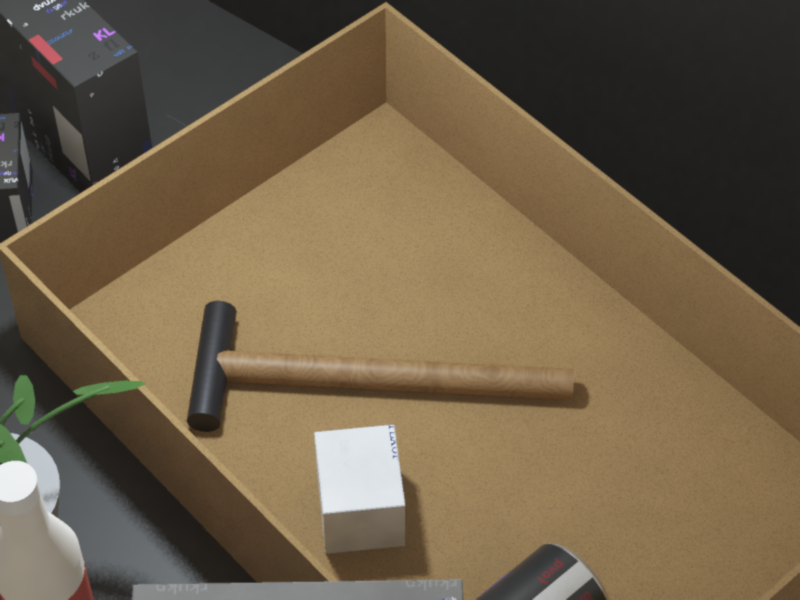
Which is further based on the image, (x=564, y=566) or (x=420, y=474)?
(x=420, y=474)

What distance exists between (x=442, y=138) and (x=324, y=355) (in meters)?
0.246

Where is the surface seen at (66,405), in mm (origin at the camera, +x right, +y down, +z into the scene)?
(-233, 74, 1343)

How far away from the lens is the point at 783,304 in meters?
1.811

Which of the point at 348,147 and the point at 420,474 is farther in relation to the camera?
the point at 348,147

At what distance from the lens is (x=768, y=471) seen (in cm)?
149.2

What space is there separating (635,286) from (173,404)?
1.268 ft

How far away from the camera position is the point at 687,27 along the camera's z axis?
64.76 inches

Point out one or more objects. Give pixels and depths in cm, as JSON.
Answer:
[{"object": "box", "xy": [360, 489], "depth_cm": 141.3}]

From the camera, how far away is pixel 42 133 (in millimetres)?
1664

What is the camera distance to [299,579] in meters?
1.351

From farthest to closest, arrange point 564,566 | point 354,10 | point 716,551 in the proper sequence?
point 354,10, point 716,551, point 564,566

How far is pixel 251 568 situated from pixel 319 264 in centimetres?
30.0

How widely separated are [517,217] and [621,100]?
7.54 inches

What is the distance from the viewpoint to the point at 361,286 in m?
1.602

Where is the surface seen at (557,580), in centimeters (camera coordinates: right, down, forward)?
(11.1, 19.7, 135.1)

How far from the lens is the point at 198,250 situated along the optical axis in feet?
5.334

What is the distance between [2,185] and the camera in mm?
1574
